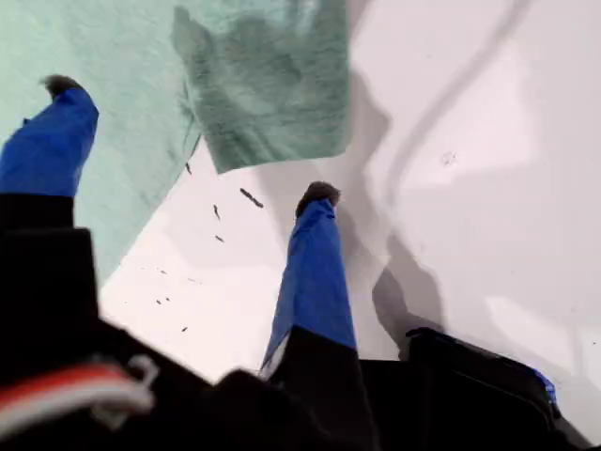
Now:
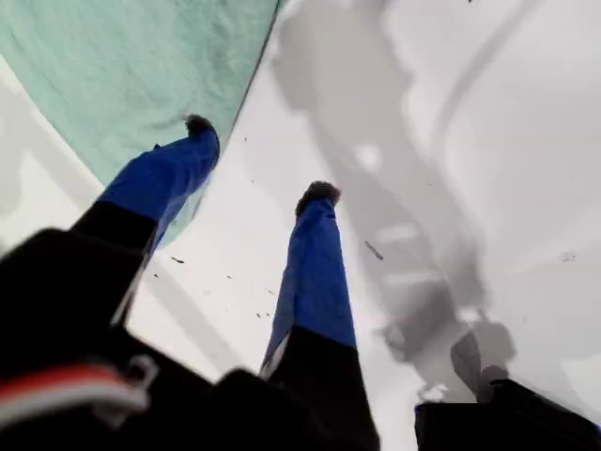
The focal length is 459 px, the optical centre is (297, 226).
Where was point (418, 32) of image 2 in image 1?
out of view
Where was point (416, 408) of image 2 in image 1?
hidden
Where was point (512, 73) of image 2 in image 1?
out of view
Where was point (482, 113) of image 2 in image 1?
out of view
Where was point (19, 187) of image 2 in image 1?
out of view
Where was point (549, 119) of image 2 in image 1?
out of view
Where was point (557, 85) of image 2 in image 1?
out of view
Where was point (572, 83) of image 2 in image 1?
out of view
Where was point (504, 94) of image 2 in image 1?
out of view
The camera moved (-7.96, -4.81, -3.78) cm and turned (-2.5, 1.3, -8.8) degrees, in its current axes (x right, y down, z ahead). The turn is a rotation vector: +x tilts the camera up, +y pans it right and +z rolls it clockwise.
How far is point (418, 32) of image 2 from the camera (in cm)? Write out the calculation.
Match in image 1: out of view, so can't triangulate
Estimated depth: about 20.7 cm
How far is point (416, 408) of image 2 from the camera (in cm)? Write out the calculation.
Match in image 1: hidden, so can't triangulate
Estimated depth: about 30.2 cm
